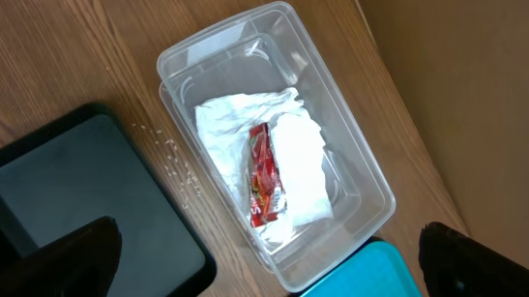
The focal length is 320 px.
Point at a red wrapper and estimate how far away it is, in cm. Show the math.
Location: (267, 194)
Edges: (266, 124), (268, 221)
Apparent size = sqrt((268 - 266)^2 + (221 - 124)^2) = 97 px
Actual size: about 13.0 cm
Distance = focal length * actual size / apparent size = 320 * 13.0 / 97 = 42.9 cm
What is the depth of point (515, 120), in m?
0.416
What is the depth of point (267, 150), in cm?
42.5
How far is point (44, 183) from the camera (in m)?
0.374
